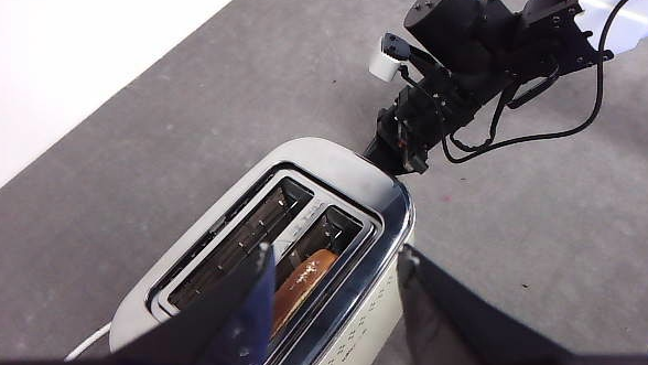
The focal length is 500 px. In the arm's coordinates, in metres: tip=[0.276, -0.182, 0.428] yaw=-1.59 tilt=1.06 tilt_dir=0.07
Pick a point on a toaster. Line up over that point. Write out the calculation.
Toaster: pixel (351, 216)
Going straight down, the gripper lands: below the picture
Error right in the picture: about -0.023 m
Error up in the picture: about 0.163 m
Picture right, in the arm's axes = (cos(yaw), sin(yaw)) = (cos(-1.59), sin(-1.59)) = (-0.019, -1.000)
Picture up, in the arm's axes = (-sin(yaw), cos(yaw)) = (1.000, -0.019)
Move = error right * picture right + error up * picture up = -0.023 * (-0.019, -1.000) + 0.163 * (1.000, -0.019) = (0.163, 0.020) m
Goal = tip + move = (0.276, -0.182) + (0.163, 0.020) = (0.439, -0.162) m
Distance to move = sqrt(0.163^2 + 0.020^2) = 0.164 m
Already lined up (within 0.02 m)? 0.164 >= 0.02, so no
